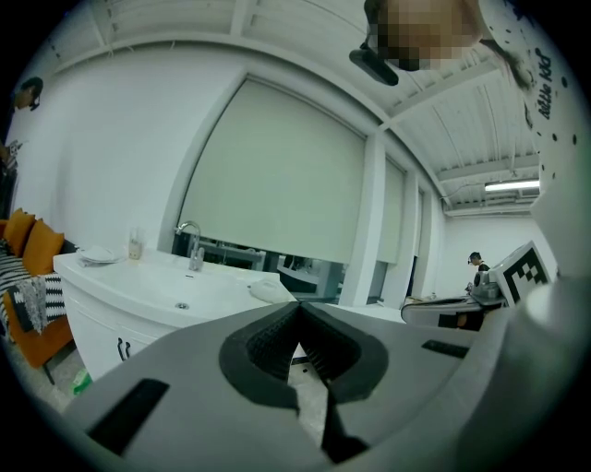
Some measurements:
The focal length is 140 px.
(1) between the tap at <196, 258> and the surface at <281, 158> which is further from camera
Solution: I think the surface at <281, 158>.
(2) When you look at this photo, can you tell me which of the two, the surface at <195, 151> or the surface at <362, 114>, is positioned farther away from the camera that took it?
Solution: The surface at <362, 114> is the farther one.
(3) how far away is the tap at <196, 258> from the surface at <276, 207>
(in centimeters)
Solution: 64.6 cm
(4) distance from camera to the surface at <310, 207>? (in centimeters)
Solution: The surface at <310, 207> sits about 115.1 cm away.
(5) How far is the surface at <344, 124> from me, looking through this camera? (in centimeters)
Solution: The depth is 129.2 cm.
(6) Distance of the surface at <276, 207> from the lens? (in centimeters)
Solution: Roughly 104.2 cm from the viewpoint.
(7) Tell me how far into the scene the surface at <184, 174> sits, measured from the camera. (in centimeters)
Solution: Around 71.7 cm.
